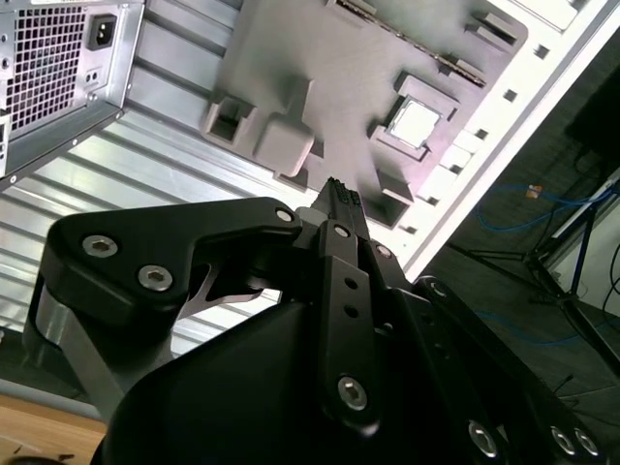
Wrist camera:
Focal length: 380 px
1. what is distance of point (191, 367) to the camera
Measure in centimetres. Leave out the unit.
6.3
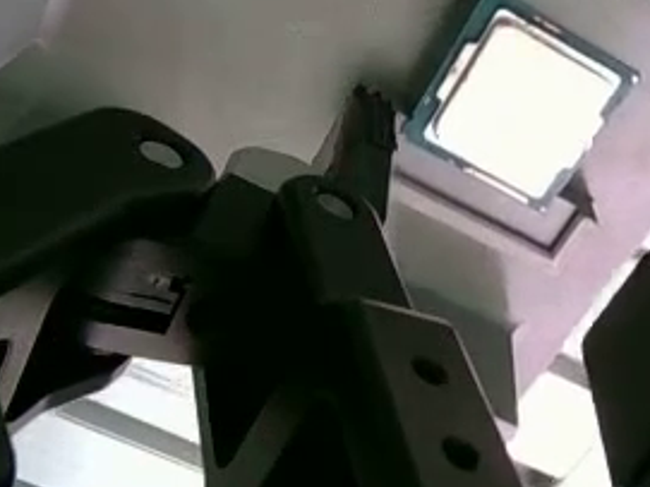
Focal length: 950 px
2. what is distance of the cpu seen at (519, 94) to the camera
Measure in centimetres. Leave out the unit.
19.6
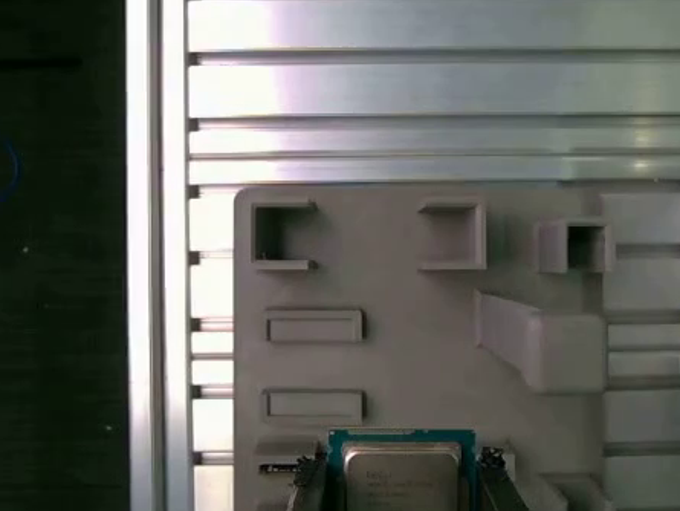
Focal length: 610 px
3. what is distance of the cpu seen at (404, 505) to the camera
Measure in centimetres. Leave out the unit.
14.9
